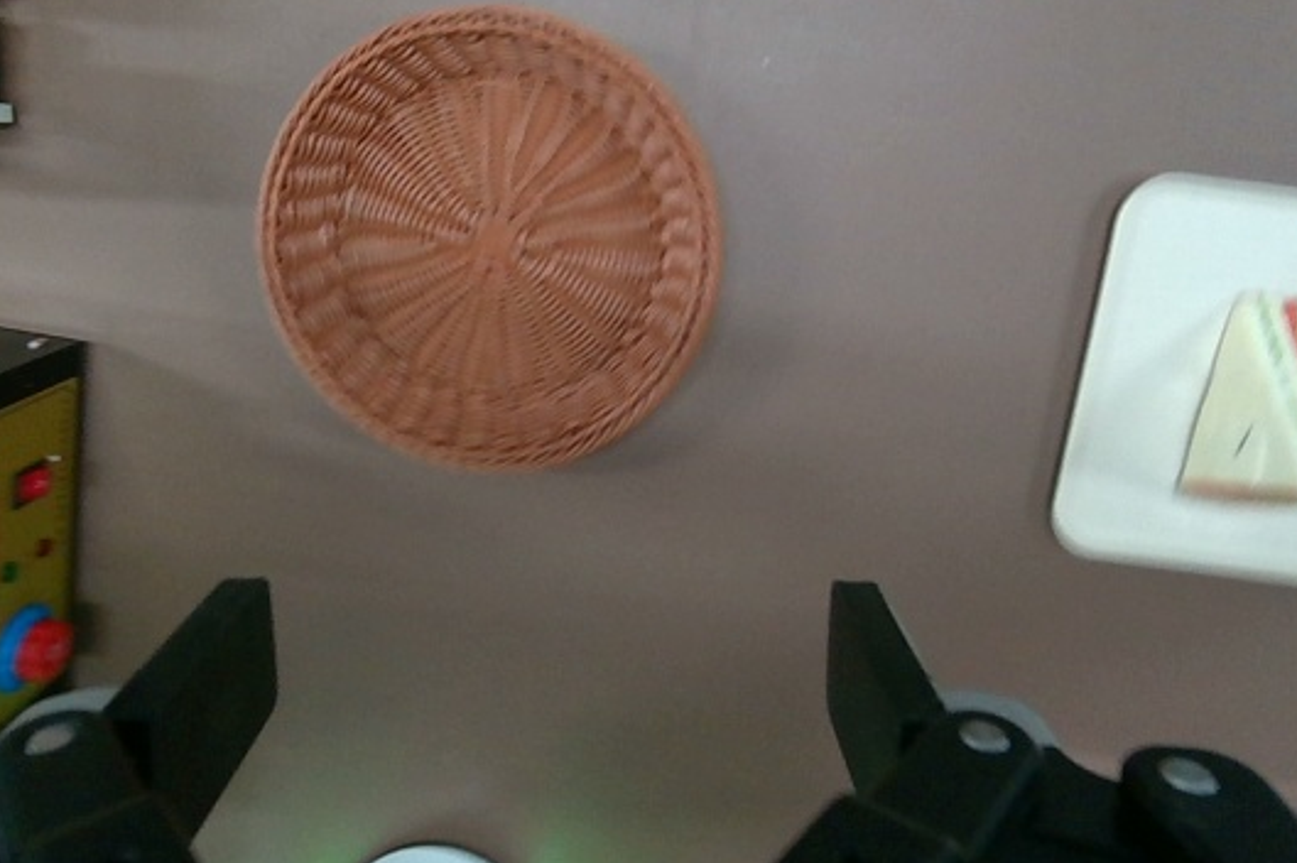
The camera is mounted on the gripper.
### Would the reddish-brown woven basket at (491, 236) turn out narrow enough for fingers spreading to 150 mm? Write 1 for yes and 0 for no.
0

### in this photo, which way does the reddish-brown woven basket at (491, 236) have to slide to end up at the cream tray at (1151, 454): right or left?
right

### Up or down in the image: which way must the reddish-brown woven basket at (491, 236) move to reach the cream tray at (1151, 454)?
down

